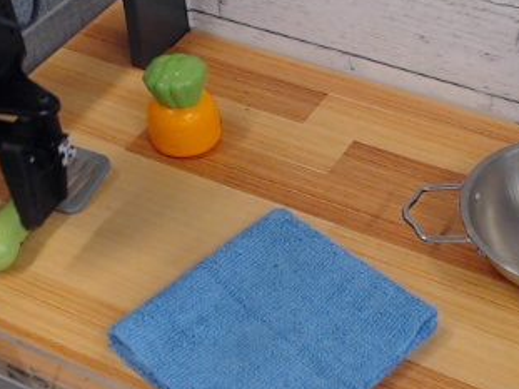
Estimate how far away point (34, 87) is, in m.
0.425
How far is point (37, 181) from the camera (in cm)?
43.4
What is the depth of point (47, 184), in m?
0.456
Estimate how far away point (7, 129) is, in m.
0.436
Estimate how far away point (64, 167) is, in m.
0.454
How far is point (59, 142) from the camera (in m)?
0.427
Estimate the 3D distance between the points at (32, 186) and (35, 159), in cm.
1.2
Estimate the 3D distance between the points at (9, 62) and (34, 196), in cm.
5.9
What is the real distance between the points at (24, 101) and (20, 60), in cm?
3.4
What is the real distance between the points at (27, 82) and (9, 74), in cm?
1.2
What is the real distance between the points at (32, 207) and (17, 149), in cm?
3.3
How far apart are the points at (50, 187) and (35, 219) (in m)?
0.018
